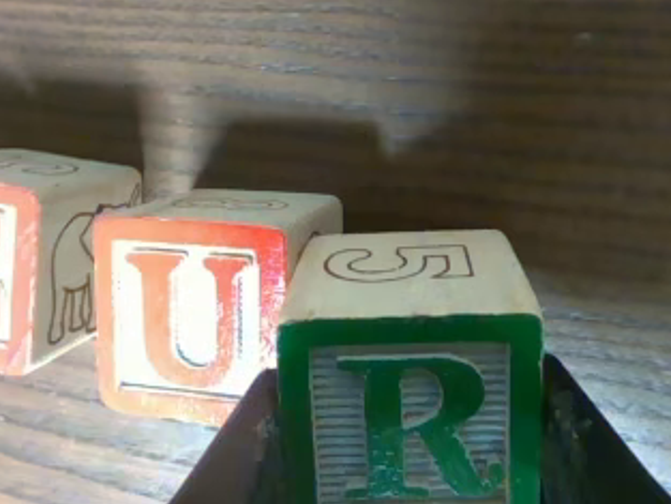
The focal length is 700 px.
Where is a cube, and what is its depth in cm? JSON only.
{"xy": [410, 324], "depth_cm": 7.7}
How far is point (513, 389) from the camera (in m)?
0.078
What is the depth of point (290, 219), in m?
0.103
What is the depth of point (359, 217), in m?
0.125
